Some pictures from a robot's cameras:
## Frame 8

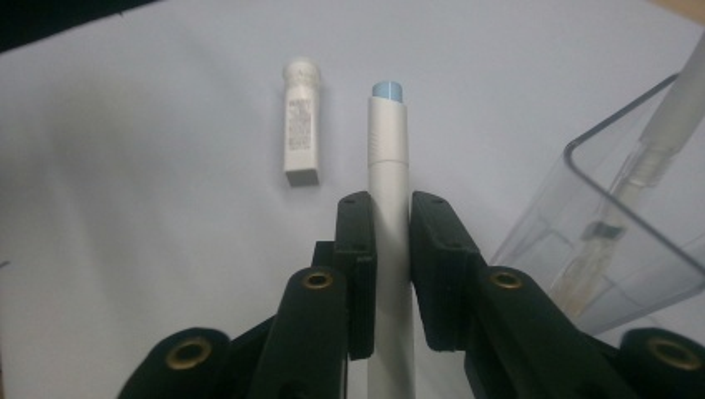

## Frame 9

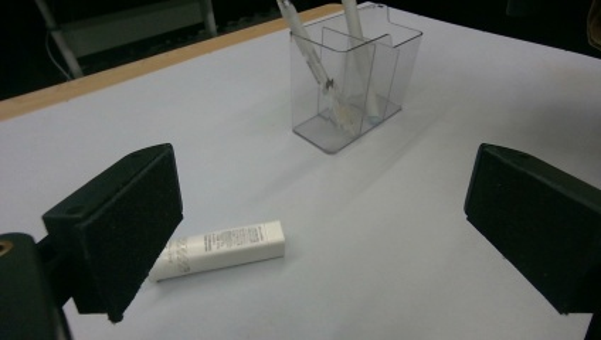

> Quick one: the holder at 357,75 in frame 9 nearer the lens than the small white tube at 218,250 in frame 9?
No
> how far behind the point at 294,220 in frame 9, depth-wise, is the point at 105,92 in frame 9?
0.142 m
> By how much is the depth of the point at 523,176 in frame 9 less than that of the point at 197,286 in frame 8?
0.114 m
